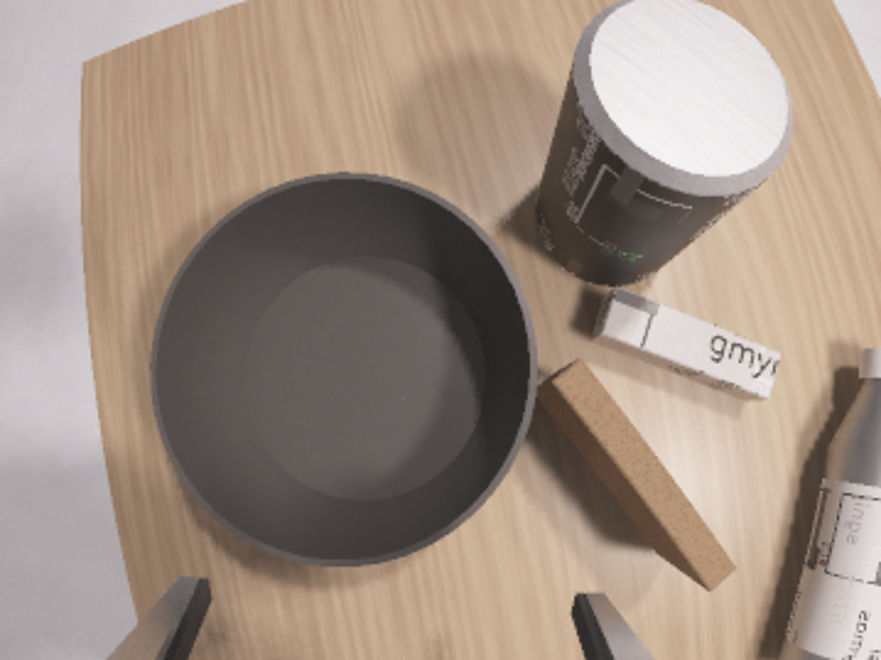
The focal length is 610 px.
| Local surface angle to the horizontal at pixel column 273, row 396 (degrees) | 0 |
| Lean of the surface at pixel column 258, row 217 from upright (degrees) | 3 |
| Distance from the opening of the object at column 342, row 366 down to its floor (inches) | 2.3 |
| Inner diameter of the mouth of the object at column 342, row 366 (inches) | 5.1 |
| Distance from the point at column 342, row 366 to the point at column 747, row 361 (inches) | 6.7 |
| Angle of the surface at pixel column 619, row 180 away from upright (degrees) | 0 |
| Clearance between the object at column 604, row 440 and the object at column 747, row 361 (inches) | 0.8 |
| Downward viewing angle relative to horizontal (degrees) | 81 |
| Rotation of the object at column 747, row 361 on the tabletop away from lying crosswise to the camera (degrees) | 20 |
